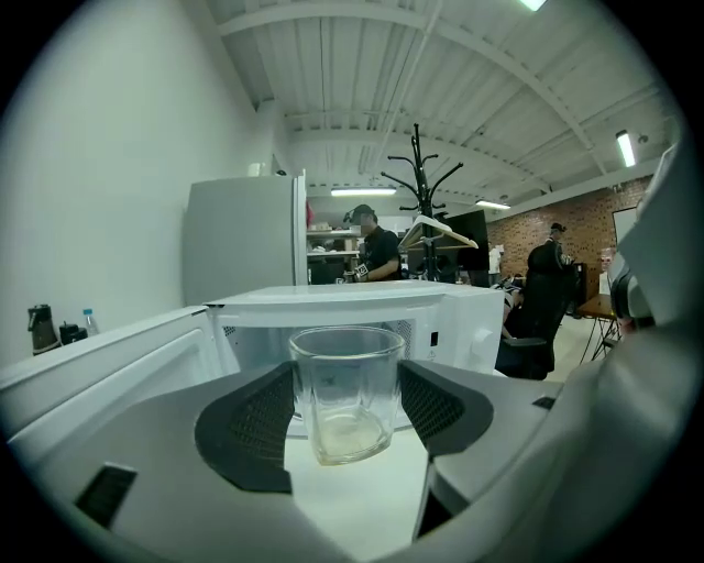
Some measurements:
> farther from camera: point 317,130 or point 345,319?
My answer is point 317,130.
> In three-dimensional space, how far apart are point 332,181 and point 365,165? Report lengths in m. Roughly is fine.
Around 0.9 metres, point to point.
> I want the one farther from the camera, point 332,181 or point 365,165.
Point 332,181 is the farther one.
